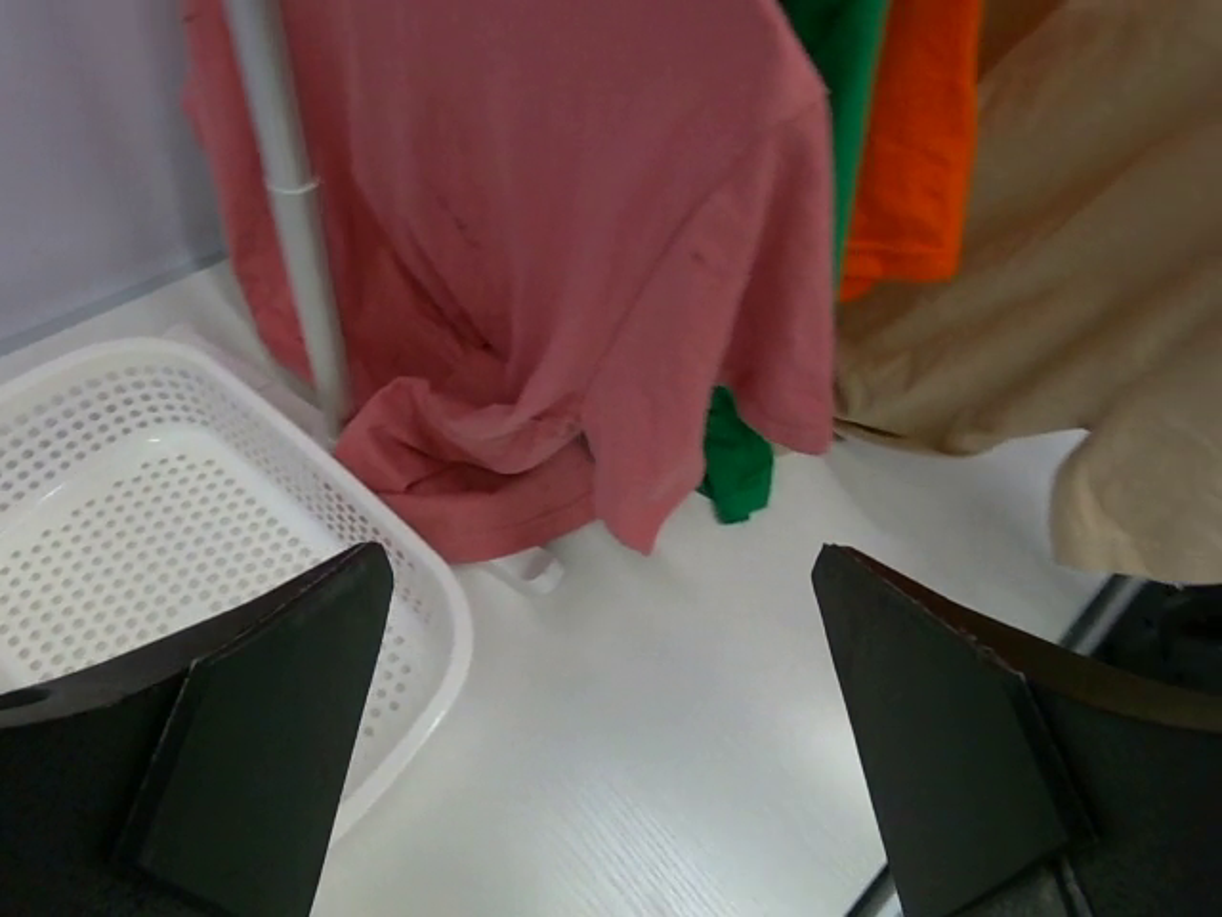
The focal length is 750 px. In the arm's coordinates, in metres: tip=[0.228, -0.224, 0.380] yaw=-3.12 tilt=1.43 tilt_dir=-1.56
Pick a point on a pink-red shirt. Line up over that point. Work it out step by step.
Pink-red shirt: pixel (579, 190)
Going straight down, the gripper lands at: (533, 810)
Offset right in the picture ≈ -0.007 m (as if seen from straight overhead; perspective puts the point's pixel right of the landing spot)
Offset up in the picture ≈ 0.195 m
Picture right, in the arm's axes = (cos(yaw), sin(yaw)) = (cos(-3.12), sin(-3.12)) = (-1.000, -0.022)
Picture up, in the arm's axes = (-sin(yaw), cos(yaw)) = (0.022, -1.000)
Move = offset right × picture right + offset up × picture up = -0.007 × (-1.000, -0.022) + 0.195 × (0.022, -1.000) = (0.011, -0.195) m
New position = tip + move = (0.228, -0.224) + (0.011, -0.195) = (0.239, -0.419) m
Distance to move = √(0.011² + (-0.195)²) = 0.195 m
Lined up before moving (within 0.02 m)? 0.195 ≥ 0.02, so no
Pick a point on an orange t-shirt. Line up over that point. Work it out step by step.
Orange t-shirt: pixel (909, 205)
Going straight down, the gripper lands at: (533, 810)
Offset right in the picture ≈ 0.165 m
Offset up in the picture ≈ 0.255 m
Picture right, in the arm's axes = (cos(yaw), sin(yaw)) = (cos(-3.12), sin(-3.12)) = (-1.000, -0.022)
Picture up, in the arm's axes = (-sin(yaw), cos(yaw)) = (0.022, -1.000)
Move = offset right × picture right + offset up × picture up = 0.165 × (-1.000, -0.022) + 0.255 × (0.022, -1.000) = (-0.159, -0.259) m
New position = tip + move = (0.228, -0.224) + (-0.159, -0.259) = (0.069, -0.483) m
Distance to move = √((-0.159)² + (-0.259)²) = 0.304 m
Lined up before moving (within 0.02 m)? 0.304 ≥ 0.02, so no
